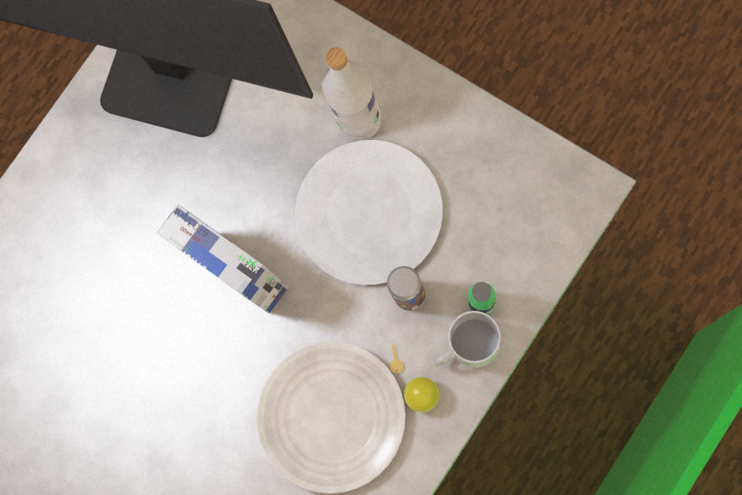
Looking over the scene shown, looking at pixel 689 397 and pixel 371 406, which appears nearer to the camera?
pixel 371 406

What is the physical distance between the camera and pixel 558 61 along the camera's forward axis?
2791 mm

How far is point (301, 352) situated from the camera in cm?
180.6

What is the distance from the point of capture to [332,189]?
187.3 centimetres

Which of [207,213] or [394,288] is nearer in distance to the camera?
[394,288]

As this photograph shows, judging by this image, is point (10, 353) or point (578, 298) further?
point (578, 298)

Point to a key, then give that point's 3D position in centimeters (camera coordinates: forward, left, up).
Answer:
[396, 363], at (180.6, -4.2, -19.1)

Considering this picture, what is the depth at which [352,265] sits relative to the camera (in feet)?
6.027

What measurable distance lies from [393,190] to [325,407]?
382 mm

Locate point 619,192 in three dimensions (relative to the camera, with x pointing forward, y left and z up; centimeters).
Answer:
(182.5, -41.5, 9.2)

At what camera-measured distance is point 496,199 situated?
1845mm

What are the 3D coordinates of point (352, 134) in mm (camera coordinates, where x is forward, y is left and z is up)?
(1859, 32, 191)

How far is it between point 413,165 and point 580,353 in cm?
98.1

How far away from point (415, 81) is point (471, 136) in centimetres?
13.9

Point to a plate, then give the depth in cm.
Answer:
[331,418], 179.8 cm

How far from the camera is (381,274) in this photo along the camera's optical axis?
1.826 meters

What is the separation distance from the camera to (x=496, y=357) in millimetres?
1793

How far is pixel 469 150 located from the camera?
1866 mm

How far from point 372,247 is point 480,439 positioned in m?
0.944
